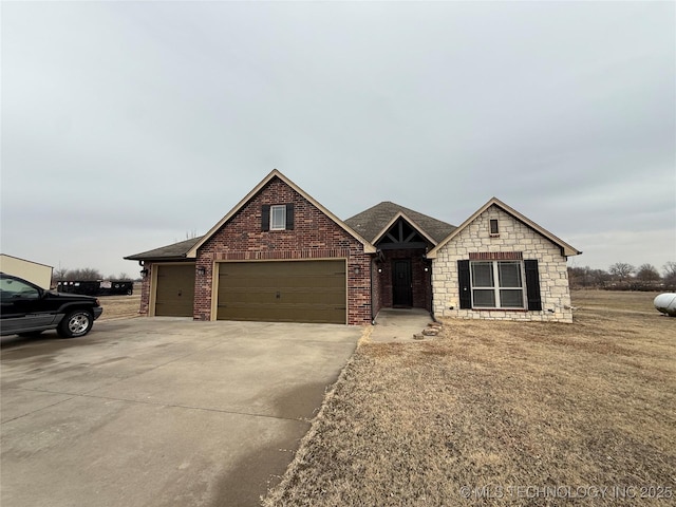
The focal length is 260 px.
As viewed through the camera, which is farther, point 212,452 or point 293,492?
point 212,452

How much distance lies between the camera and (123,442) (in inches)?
103

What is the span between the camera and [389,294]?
49.2 feet

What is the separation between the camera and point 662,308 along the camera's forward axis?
11656 millimetres

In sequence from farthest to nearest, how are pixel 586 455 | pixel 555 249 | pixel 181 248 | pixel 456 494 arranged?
pixel 181 248, pixel 555 249, pixel 586 455, pixel 456 494

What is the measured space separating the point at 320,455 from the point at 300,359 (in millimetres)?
3069

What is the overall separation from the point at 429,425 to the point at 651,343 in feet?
25.9

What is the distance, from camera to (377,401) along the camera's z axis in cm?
341

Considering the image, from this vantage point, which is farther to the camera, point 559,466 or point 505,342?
point 505,342

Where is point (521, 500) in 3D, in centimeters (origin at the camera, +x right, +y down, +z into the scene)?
(132, 178, 187)

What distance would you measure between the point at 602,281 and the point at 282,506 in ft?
185

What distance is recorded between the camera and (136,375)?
178 inches

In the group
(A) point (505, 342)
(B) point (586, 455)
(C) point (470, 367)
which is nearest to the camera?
(B) point (586, 455)

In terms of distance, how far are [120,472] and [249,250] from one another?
8853mm

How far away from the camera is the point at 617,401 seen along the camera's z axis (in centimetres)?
341

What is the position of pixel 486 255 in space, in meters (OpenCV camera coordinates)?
(6.09, 0.06, 10.59)

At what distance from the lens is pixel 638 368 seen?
4750mm

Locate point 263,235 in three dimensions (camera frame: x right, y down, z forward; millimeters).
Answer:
(-3047, -756, 10562)

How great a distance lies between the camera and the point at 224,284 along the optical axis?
1088 centimetres

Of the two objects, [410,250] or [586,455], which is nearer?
[586,455]

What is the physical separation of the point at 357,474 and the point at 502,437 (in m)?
1.59

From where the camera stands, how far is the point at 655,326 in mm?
8883

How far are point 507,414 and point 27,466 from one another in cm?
482
